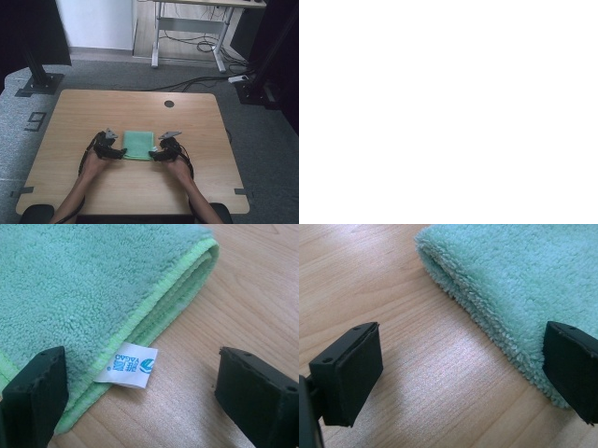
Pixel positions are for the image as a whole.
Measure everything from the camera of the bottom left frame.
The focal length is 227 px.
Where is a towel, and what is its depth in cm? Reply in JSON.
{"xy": [69, 287], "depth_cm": 9.9}
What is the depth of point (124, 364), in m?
0.088
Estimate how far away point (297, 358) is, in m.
0.110
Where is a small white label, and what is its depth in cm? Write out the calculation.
Position in the image: (128, 365)
Opposite edges: (122, 384), (131, 343)
Size in the image = √((131 − 122)² + (384 − 343)²) = 42 px
Real size ≈ 1.6 cm
Depth = focal length × real size ÷ size in the image = 227 × 1.6 ÷ 42 = 8.6 cm
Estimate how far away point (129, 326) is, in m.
0.088
